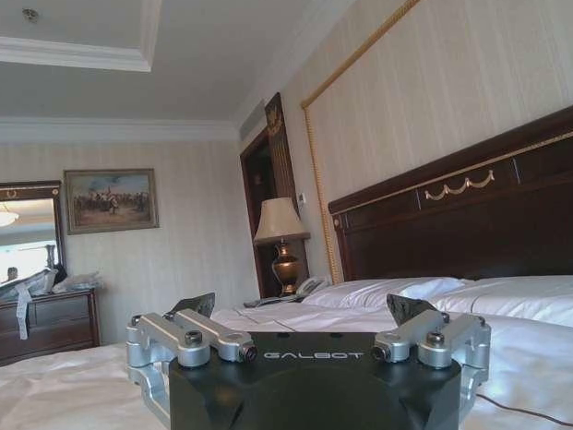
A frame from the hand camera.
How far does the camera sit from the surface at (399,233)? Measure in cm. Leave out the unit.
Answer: 186.9
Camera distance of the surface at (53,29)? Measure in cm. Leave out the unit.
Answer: 241.9
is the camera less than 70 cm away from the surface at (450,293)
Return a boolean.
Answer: false
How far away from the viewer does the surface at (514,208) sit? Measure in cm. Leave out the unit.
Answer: 131.2
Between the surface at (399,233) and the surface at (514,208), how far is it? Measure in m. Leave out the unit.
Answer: 0.623
